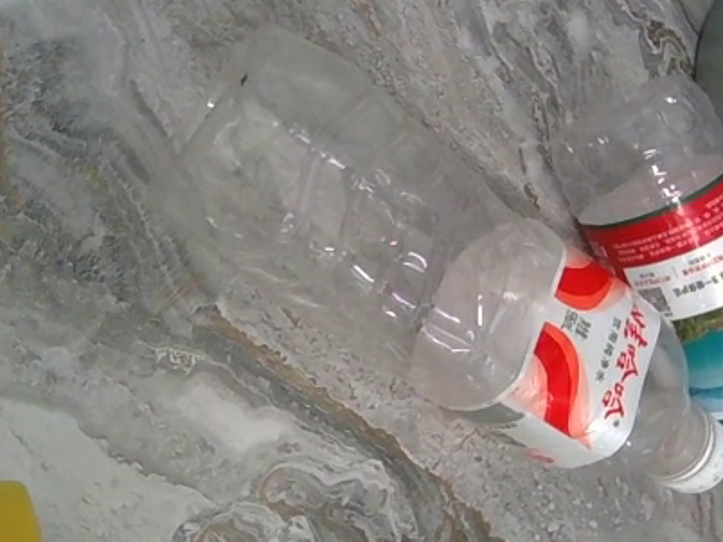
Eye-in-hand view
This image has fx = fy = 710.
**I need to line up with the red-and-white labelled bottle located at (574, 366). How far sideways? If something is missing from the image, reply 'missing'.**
0.055 metres to the right

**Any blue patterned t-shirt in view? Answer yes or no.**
no

